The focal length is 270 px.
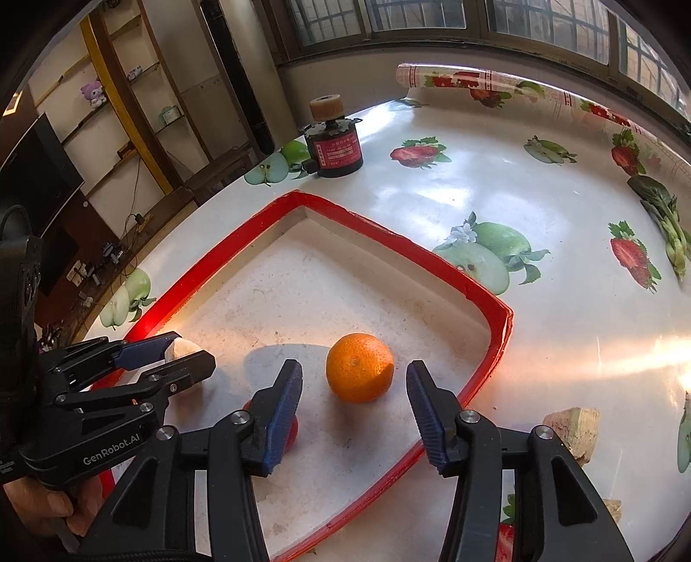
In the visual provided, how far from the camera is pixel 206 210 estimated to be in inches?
10.51

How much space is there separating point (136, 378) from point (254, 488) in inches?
6.13

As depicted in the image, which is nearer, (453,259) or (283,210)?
(453,259)

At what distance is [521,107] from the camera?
285 mm

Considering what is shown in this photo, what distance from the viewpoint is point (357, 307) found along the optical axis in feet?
0.566

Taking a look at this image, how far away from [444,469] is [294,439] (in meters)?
0.092

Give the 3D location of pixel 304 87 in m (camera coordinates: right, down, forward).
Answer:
(-0.330, -1.451, 1.393)

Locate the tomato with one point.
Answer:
(294, 430)

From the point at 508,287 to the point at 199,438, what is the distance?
189mm

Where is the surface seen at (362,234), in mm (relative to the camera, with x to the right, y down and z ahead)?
(7, -46, 189)

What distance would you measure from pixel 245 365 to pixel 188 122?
76.83 inches

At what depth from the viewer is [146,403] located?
8.7cm

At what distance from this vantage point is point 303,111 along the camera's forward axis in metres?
1.592

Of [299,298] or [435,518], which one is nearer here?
[435,518]

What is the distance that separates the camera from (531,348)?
13.3cm

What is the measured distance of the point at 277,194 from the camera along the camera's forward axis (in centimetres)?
28.1

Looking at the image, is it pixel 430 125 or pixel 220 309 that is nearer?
pixel 220 309

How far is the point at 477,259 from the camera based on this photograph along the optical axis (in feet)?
0.580
